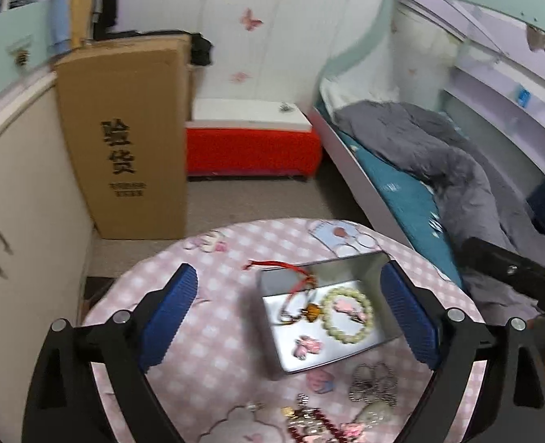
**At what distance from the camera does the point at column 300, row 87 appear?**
The point at column 300, row 87 is at a depth of 1.39 m.

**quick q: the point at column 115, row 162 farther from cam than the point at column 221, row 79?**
No.

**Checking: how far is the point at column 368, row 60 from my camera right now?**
In camera coordinates, the point at column 368, row 60 has a depth of 1.29 m.

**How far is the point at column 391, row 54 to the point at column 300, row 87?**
The point at column 391, row 54 and the point at column 300, row 87 are 0.69 m apart.

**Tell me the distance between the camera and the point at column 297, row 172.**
In this image, the depth of the point at column 297, row 172 is roughly 1.47 m.

